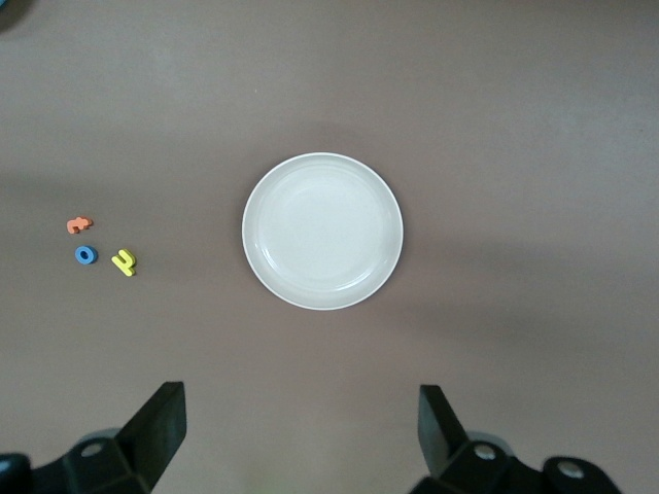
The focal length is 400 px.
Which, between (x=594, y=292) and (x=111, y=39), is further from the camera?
(x=594, y=292)

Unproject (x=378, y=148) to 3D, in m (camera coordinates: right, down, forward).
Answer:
(0.056, -0.122, 0.487)

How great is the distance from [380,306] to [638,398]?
1.274ft

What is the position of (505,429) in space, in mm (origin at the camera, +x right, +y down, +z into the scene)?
(252, 264, 575)

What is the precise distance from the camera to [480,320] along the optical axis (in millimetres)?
535

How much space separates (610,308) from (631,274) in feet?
0.168

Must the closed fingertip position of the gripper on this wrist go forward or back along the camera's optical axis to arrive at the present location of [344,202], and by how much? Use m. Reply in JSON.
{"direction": "forward", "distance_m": 0.335}

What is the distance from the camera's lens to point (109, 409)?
60.1 cm

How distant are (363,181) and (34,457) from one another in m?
0.676

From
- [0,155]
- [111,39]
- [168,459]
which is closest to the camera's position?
[168,459]

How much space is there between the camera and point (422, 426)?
143mm

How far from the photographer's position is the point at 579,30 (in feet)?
1.457

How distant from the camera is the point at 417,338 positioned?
0.546 metres

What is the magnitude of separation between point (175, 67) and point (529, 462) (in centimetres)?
73.0

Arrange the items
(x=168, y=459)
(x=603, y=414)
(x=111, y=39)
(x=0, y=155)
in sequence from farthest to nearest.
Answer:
(x=603, y=414) > (x=0, y=155) > (x=111, y=39) > (x=168, y=459)

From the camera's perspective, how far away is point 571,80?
1.499ft

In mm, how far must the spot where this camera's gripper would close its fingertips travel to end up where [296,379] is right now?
430

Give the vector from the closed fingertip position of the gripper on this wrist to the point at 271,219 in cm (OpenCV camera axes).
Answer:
(-6.6, -9.6, 34.3)

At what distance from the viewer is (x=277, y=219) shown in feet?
1.666

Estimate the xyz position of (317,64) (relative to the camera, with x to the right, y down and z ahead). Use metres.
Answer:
(-0.017, -0.217, 0.466)

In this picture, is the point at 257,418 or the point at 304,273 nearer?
the point at 304,273

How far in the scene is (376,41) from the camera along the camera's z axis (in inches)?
17.97

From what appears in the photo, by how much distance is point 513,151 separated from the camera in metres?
0.479

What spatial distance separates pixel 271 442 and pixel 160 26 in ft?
1.910

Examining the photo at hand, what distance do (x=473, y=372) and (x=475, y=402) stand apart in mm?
50

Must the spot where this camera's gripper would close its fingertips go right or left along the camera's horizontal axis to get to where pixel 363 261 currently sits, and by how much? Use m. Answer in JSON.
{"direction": "right", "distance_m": 0.052}

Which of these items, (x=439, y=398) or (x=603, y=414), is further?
(x=603, y=414)
